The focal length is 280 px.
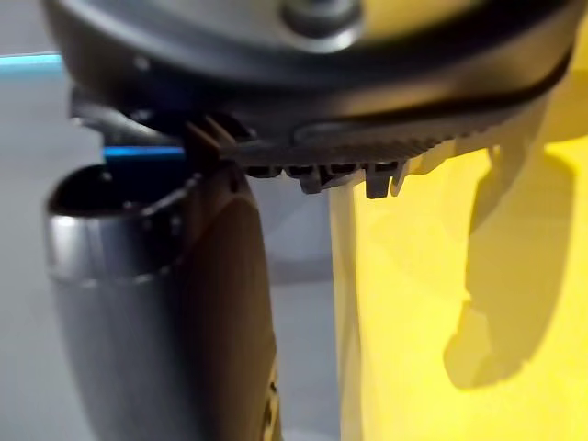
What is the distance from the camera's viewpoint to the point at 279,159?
2.94 inches

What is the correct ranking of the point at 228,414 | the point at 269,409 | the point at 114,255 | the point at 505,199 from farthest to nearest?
the point at 505,199 > the point at 269,409 > the point at 228,414 > the point at 114,255

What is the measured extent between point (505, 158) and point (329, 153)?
0.275 ft

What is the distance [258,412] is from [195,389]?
1.34 inches

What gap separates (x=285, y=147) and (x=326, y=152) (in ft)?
0.03

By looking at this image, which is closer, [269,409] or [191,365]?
[191,365]

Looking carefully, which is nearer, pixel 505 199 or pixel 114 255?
pixel 114 255

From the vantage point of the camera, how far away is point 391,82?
0.05 m

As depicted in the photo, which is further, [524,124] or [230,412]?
[524,124]

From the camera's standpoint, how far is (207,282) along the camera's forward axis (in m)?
0.05

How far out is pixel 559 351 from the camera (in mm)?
107

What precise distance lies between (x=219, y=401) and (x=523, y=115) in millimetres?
135

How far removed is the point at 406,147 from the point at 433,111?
0.02 metres

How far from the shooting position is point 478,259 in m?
0.12

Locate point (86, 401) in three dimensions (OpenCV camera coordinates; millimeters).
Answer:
(-39, 32, 51)

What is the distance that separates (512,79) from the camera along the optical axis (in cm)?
4.9

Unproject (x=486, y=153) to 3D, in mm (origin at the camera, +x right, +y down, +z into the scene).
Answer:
(75, -30, 113)

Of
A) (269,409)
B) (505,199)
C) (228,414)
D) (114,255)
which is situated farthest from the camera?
(505,199)

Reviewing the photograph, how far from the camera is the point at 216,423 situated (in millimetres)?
61

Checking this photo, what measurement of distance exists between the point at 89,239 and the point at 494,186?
0.436 feet

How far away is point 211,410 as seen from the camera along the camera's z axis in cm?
5.9

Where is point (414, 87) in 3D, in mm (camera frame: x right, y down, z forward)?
(20, -24, 48)

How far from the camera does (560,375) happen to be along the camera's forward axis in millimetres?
107
